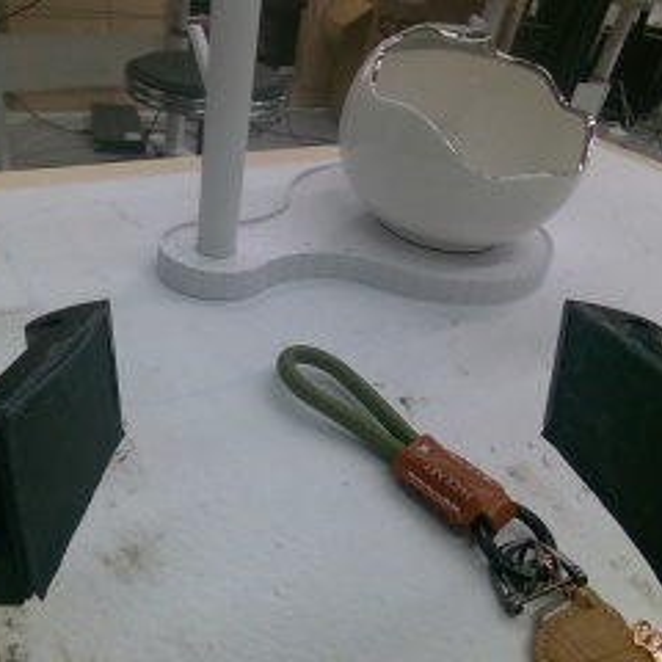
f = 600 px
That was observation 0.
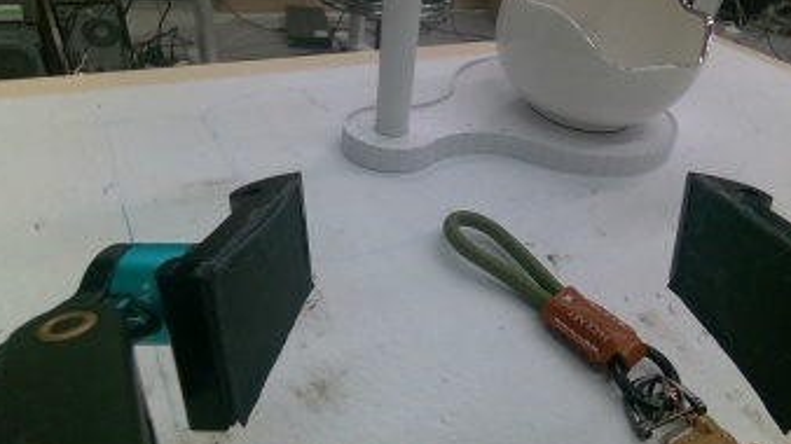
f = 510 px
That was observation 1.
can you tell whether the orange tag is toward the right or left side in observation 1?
right
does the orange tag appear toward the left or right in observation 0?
right
